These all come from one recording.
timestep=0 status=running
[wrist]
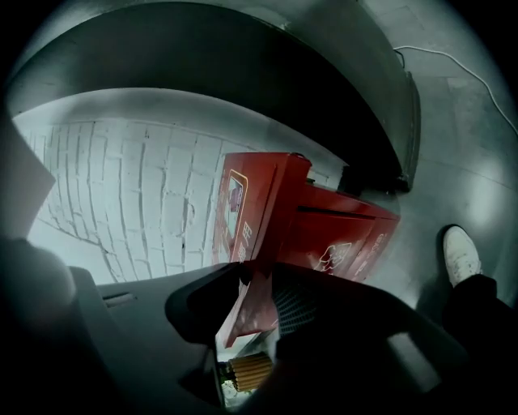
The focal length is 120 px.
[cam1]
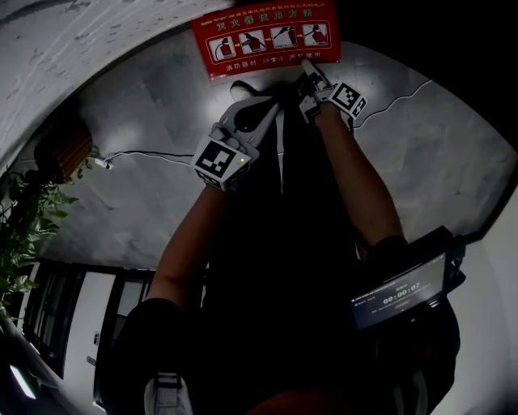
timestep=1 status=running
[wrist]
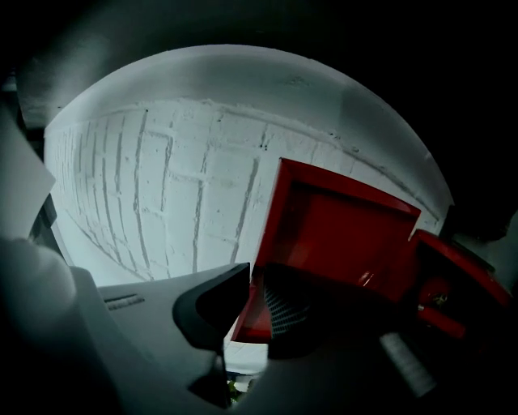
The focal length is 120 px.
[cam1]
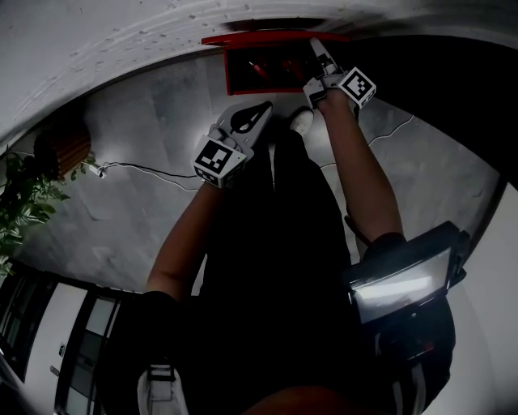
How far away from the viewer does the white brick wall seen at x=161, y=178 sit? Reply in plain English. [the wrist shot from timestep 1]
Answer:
The distance between the lens and the white brick wall seen at x=161, y=178 is 7.2 inches.
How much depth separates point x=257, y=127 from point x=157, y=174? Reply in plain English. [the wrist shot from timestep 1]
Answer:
Seen from the camera, point x=157, y=174 lies further off than point x=257, y=127 by about 1.0 inches.
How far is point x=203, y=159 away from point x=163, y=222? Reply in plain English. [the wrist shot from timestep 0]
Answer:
The segment joining point x=203, y=159 and point x=163, y=222 has a length of 8.1 inches.
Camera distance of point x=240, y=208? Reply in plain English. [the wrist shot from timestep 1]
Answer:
The camera sees point x=240, y=208 at a depth of 7.4 inches.
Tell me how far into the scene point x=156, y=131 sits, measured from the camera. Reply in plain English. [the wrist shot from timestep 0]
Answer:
In camera coordinates, point x=156, y=131 has a depth of 8.3 inches.
